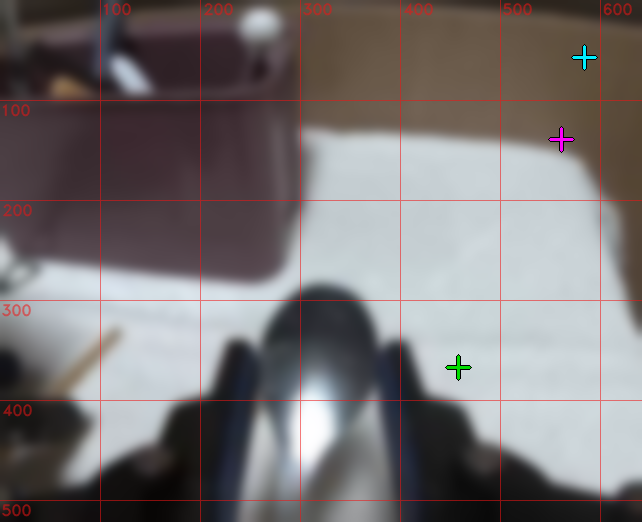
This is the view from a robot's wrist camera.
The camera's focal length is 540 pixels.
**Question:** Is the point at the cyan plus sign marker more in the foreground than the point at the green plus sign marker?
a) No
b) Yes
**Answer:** a

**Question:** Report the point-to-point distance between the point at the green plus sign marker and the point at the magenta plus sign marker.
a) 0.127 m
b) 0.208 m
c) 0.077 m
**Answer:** b

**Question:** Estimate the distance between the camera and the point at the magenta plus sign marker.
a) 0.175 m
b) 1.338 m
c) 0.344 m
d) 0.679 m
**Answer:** c

